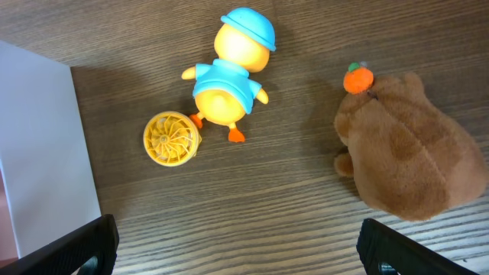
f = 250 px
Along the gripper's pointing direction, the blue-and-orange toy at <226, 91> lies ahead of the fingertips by 0.125 meters.
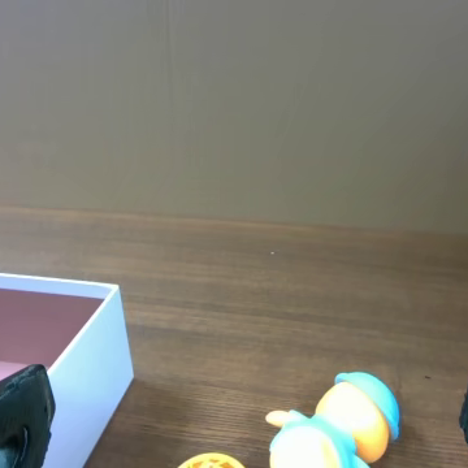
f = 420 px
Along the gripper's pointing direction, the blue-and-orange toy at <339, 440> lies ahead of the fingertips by 0.104 meters.
